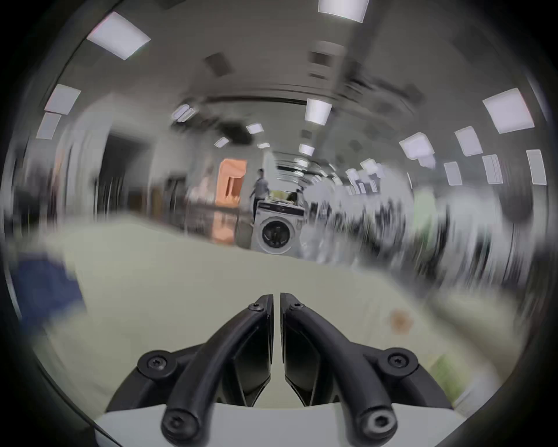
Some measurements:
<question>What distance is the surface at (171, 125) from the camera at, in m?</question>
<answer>Close to 4.332m.</answer>
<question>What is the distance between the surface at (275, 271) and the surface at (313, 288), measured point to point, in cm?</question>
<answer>Straight line: 18.8cm.</answer>
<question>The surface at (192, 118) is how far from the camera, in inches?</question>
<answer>193.0in from the camera.</answer>
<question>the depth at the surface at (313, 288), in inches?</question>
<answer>25.7in from the camera.</answer>
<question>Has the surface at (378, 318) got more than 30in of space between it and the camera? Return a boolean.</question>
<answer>false</answer>
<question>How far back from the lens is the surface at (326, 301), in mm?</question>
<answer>I'd estimate 564mm.</answer>
